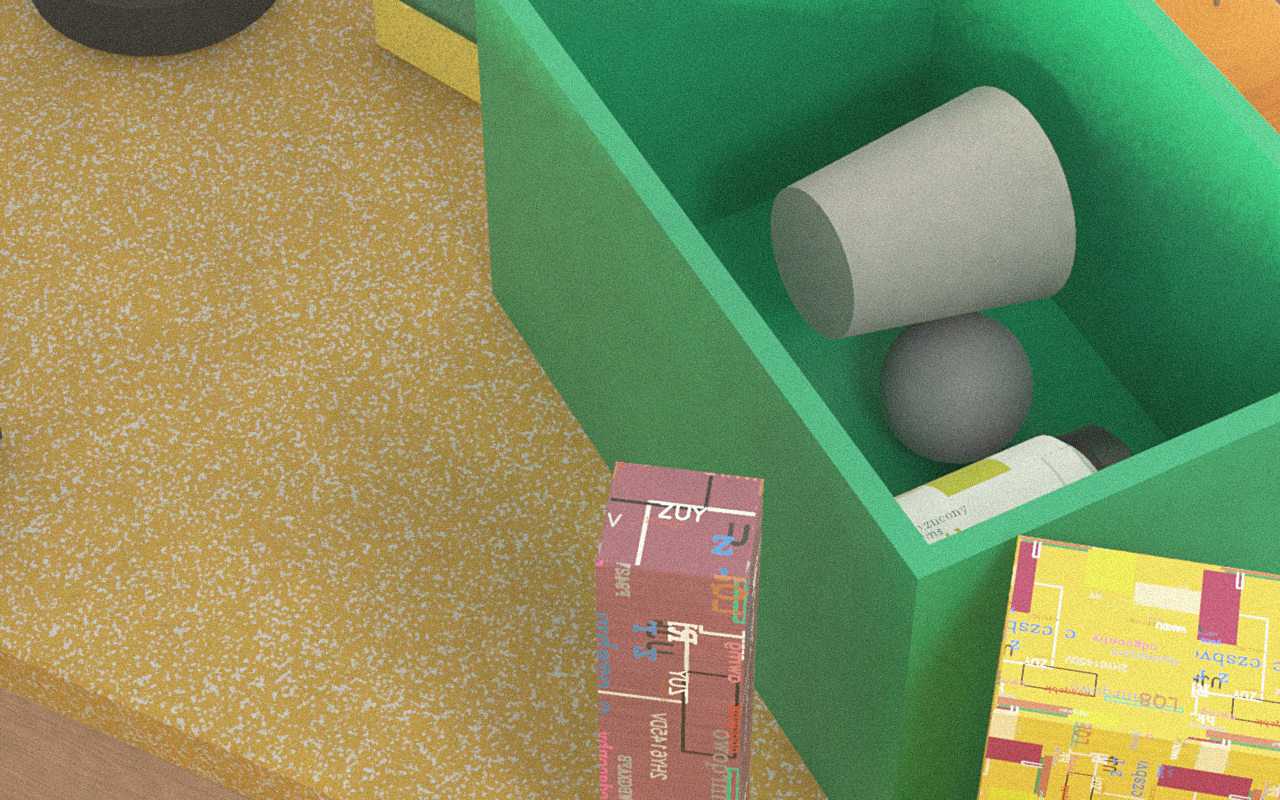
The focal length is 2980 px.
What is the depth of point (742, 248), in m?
1.180
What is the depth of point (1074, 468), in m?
1.026
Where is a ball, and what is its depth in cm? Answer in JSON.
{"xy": [955, 387], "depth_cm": 106.9}
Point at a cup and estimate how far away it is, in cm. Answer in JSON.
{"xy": [928, 221], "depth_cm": 104.1}
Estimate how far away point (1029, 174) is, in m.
1.050
